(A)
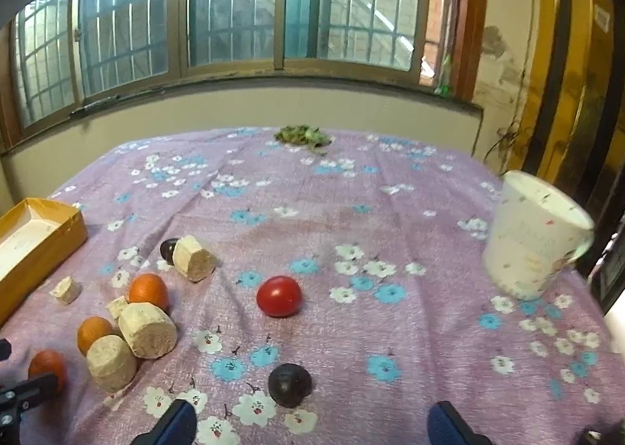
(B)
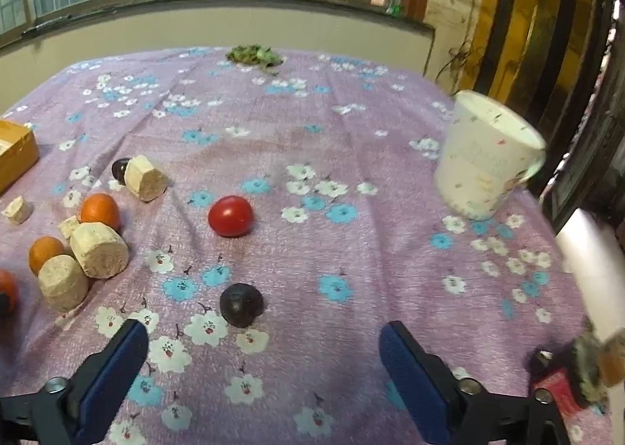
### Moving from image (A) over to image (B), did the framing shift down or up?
down

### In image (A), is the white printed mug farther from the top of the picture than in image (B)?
yes

